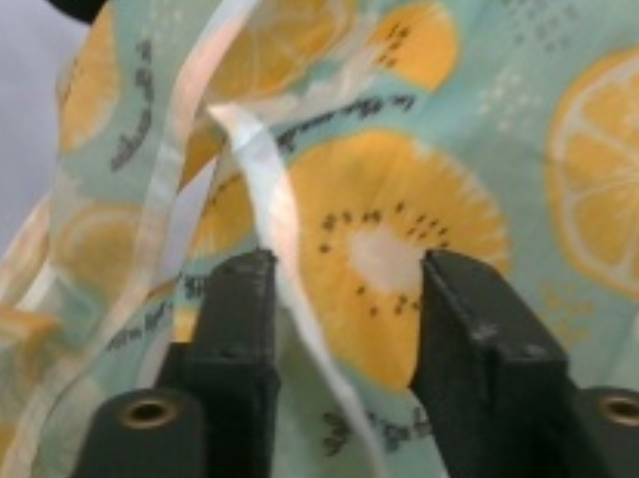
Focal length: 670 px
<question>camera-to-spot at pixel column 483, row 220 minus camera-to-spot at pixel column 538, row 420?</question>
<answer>Approximately 2.4 inches.</answer>
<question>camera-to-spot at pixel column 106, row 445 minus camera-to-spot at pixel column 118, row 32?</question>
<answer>Approximately -4.2 inches.</answer>
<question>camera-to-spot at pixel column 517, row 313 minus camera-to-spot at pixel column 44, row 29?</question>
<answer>Approximately -11.1 inches.</answer>
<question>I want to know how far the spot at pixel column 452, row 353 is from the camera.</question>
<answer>Approximately 3.4 inches.</answer>
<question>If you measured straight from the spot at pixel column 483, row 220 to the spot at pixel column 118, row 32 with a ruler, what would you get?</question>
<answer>Approximately 4.0 inches.</answer>
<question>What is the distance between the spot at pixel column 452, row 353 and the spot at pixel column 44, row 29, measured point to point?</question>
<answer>Approximately 13.8 inches.</answer>
